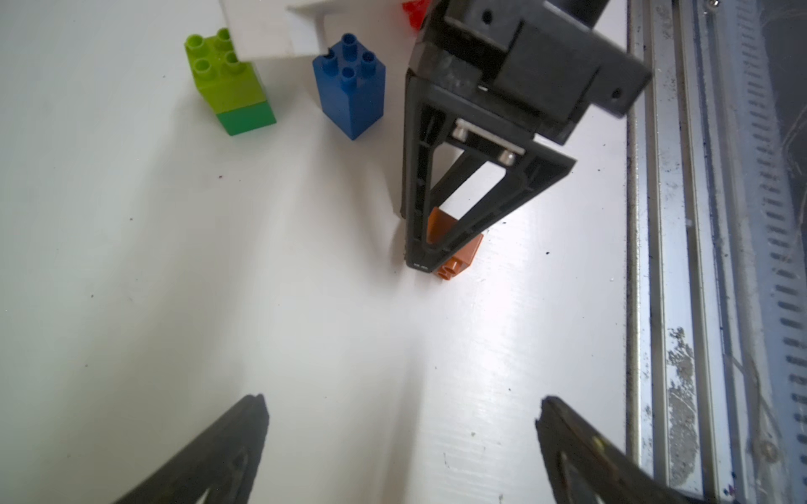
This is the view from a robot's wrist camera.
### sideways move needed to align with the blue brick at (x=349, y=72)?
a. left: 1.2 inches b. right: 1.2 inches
a.

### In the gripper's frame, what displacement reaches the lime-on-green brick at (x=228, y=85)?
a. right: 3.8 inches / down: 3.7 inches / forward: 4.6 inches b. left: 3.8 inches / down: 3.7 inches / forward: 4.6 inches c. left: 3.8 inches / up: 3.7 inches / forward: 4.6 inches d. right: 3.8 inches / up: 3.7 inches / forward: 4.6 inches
c.

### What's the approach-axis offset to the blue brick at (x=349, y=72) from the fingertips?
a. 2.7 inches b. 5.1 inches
b.

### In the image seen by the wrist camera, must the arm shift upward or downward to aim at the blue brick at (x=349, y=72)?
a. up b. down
a.

